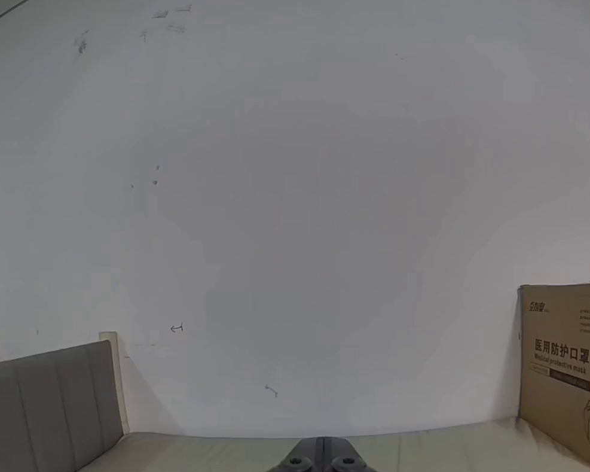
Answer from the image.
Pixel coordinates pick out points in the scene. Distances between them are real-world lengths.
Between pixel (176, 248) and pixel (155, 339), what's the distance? About 1.1 ft apart.
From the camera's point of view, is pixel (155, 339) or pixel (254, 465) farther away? Pixel (155, 339) lies farther out.
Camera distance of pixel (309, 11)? Maybe 4.3 ft.
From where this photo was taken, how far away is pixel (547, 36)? It's 4.0 ft away.
